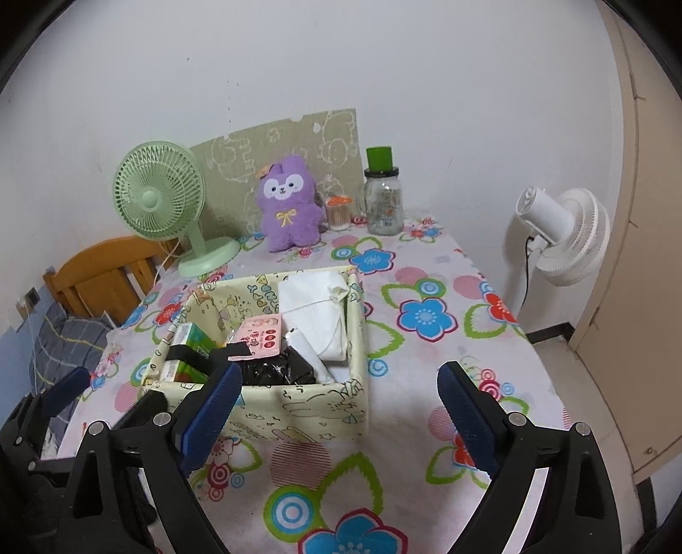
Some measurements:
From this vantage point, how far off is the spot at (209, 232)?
689 millimeters
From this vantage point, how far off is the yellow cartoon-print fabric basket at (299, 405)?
170 millimeters
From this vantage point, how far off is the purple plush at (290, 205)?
538 millimeters
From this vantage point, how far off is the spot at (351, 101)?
507 millimeters
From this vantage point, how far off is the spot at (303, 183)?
550 millimeters
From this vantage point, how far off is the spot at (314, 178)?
622 millimeters
